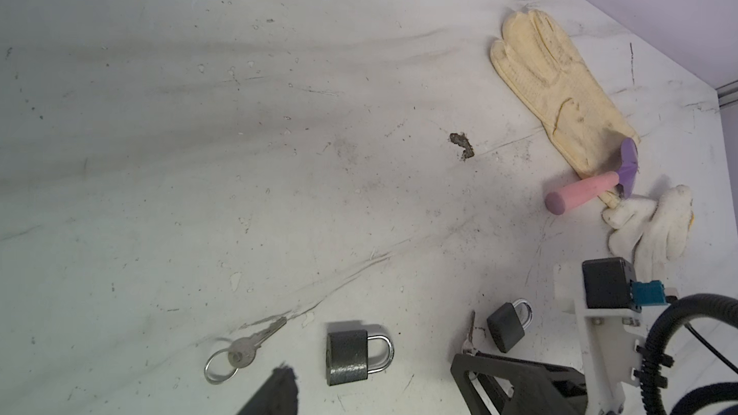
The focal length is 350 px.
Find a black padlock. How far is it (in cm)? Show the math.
Location: (507, 329)
Edge pixels: (497, 309), (523, 335)
Span in pixels = sqrt((523 - 497)^2 + (335 - 309)^2) = 37 px
Actual span: about 3.6 cm
Distance from the camera = focal length * actual span / span in pixels = 350 * 3.6 / 37 = 34.1 cm
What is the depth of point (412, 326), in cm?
28.4
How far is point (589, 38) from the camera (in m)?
0.49
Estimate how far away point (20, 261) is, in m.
0.19
